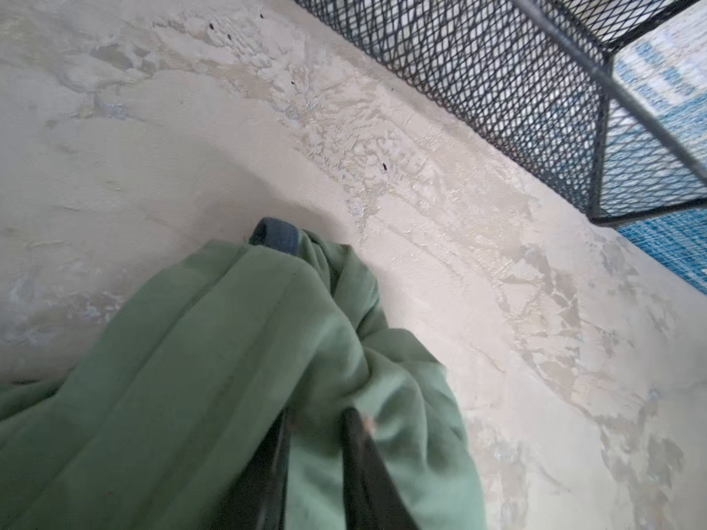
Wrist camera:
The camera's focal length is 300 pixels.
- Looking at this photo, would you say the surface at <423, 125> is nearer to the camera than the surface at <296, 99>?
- No
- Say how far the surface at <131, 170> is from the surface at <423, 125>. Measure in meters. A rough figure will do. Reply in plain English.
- Straight line: 0.21 meters.
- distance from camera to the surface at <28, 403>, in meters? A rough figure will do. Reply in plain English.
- 0.10 meters, roughly.
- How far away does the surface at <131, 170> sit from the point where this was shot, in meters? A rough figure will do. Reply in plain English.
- I'd estimate 0.14 meters.
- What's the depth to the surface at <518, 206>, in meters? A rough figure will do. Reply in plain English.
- 0.28 meters, roughly.
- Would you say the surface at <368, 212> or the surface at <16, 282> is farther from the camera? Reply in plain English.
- The surface at <368, 212> is the more distant one.
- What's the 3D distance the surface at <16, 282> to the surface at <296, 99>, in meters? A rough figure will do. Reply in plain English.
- ~0.18 meters
